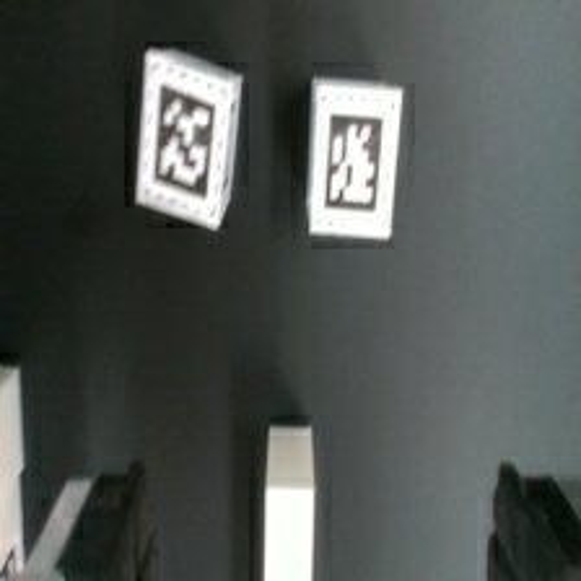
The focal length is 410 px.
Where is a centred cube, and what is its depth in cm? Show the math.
Location: (354, 123)
Edges: (310, 156), (395, 162)
Size in pixels = sqrt((395 - 310)^2 + (162 - 156)^2) = 85 px
True size: about 3.2 cm
Depth = focal length * true size / size in pixels = 410 * 3.2 / 85 = 15.4 cm
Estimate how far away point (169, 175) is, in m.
0.15
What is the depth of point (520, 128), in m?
0.18
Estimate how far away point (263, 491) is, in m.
0.21
